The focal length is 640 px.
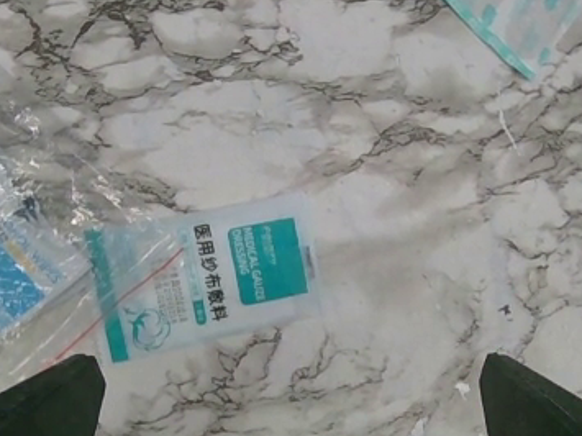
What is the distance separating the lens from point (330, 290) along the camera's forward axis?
1.005 ft

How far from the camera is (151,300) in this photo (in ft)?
0.94

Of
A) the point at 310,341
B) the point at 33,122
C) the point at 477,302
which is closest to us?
the point at 33,122

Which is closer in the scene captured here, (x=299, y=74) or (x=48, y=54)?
(x=48, y=54)

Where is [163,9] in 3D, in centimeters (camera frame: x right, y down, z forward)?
(-5.7, -9.3, 30.3)

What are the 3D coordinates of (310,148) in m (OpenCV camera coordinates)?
(0.010, -0.032, 0.311)

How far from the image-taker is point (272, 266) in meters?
0.30

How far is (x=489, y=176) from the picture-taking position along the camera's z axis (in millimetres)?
332

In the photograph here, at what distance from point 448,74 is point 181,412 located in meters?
0.21

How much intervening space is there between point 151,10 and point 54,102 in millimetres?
60

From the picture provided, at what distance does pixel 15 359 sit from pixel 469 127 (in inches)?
9.52

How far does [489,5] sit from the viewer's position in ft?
1.12

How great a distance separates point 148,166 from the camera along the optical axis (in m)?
0.29

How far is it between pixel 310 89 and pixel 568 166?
0.15 metres

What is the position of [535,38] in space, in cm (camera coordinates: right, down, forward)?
(13.0, -9.5, 34.6)

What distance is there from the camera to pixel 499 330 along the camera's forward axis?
32.5 cm

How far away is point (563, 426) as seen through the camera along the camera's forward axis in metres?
0.10

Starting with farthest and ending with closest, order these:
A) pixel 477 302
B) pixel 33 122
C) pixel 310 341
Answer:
pixel 477 302
pixel 310 341
pixel 33 122

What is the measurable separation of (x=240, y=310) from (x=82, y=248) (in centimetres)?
7.4

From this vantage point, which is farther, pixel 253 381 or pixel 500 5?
pixel 500 5

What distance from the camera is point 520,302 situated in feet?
1.08

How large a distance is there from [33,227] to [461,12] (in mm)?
232
